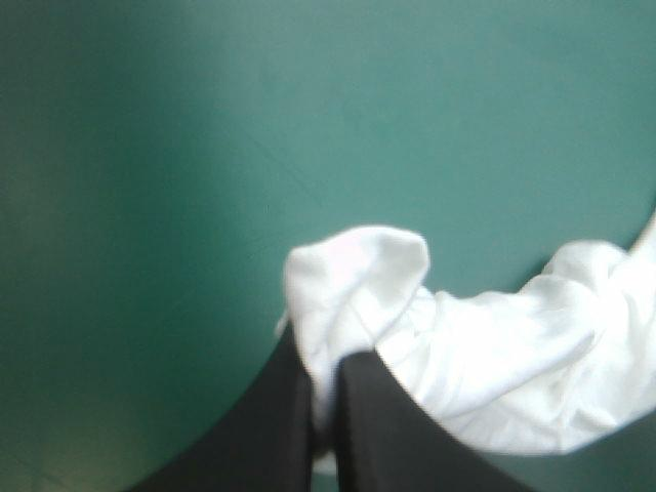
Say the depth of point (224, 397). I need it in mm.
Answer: ~377 mm.
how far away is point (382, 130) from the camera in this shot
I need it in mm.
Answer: ~453 mm.
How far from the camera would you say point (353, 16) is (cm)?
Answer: ~48.9 cm.
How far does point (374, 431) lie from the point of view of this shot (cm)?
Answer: ~7.2 cm.
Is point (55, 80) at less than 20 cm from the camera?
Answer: No.
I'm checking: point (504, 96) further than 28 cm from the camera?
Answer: Yes.
